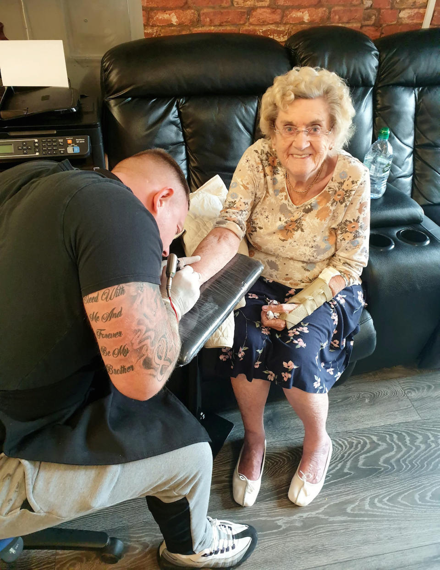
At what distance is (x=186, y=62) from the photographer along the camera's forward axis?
1775 millimetres

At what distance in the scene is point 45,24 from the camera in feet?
6.21

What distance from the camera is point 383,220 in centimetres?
169

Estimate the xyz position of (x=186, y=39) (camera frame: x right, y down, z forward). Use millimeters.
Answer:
(-143, -1055, 1801)

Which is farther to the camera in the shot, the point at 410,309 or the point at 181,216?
the point at 410,309

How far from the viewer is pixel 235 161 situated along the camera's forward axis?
1.93 meters

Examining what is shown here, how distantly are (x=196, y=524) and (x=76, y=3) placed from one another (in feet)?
6.92

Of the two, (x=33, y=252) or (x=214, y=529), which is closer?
(x=33, y=252)

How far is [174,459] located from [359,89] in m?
1.87

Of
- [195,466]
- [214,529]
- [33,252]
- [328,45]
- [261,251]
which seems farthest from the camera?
[328,45]

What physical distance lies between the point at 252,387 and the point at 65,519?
0.67 m

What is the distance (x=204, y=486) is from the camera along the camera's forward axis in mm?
1012

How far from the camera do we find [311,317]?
1.35 meters

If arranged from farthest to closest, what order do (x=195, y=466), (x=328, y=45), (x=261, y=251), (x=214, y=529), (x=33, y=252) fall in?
(x=328, y=45) → (x=261, y=251) → (x=214, y=529) → (x=195, y=466) → (x=33, y=252)

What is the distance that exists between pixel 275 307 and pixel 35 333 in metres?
0.78

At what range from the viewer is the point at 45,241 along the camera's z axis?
0.74 m

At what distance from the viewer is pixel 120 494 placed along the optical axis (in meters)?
0.90

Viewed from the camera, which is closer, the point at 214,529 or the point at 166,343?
the point at 166,343

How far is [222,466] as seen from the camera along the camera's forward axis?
4.96 ft

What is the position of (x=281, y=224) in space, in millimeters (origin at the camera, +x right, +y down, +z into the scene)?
(210, -209, 1438)

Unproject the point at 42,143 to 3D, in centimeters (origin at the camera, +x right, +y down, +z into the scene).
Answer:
(-67, -53, 158)

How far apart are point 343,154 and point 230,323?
0.69 metres

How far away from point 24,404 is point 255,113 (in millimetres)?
1571
